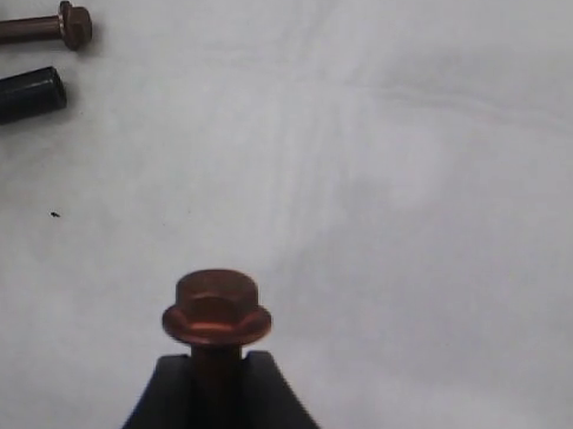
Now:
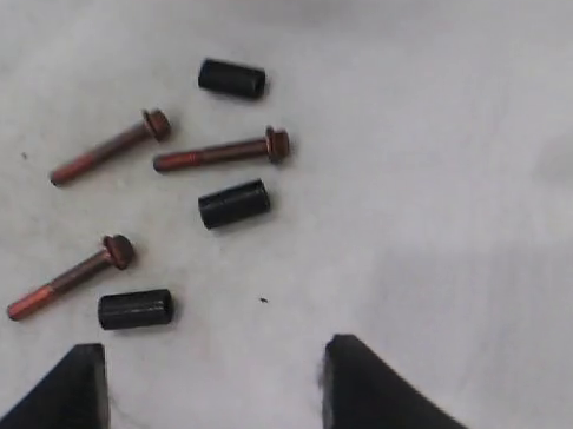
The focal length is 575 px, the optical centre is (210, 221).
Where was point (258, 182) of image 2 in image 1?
[50, 70]
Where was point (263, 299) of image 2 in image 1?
[54, 214]
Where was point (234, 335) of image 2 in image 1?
[19, 253]
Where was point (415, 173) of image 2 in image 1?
[233, 71]
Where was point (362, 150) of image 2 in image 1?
[177, 38]
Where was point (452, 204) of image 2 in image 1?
[268, 108]
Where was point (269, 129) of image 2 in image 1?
[63, 4]
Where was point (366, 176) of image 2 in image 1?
[179, 70]
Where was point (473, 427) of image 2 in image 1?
[267, 346]
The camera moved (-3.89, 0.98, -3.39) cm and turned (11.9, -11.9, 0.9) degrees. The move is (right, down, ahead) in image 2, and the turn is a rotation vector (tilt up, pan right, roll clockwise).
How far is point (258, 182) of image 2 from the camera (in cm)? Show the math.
In image 1: (50, 70)
Lens distortion: small
Without the rotation = (50, 70) rotated by (-11.9, 11.9, -0.9) degrees = (175, 198)
Shift in x = 175 - 258 = -83 px
Pixels from centre = 175 - 210 = -35 px
Depth = (focal length · move right - pixels from centre · move ahead) / shift = (575 · (-3.89) - (-35) · (-3.39)) / (-83) = (-2236.75 - 118.65) / (-83) = -2355.4 / (-83) = 28.4 cm
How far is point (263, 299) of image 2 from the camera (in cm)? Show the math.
In image 1: (54, 214)
Lens distortion: small
Without the rotation = (54, 214) rotated by (-11.9, 11.9, -0.9) degrees = (177, 335)
Shift in x = 177 - 263 = -86 px
Pixels from centre = 177 - 210 = -33 px
Depth = (focal length · move right - pixels from centre · move ahead) / shift = (575 · (-3.89) - (-33) · (-3.39)) / (-86) = (-2236.75 - 111.87) / (-86) = -2348.62 / (-86) = 27.3 cm
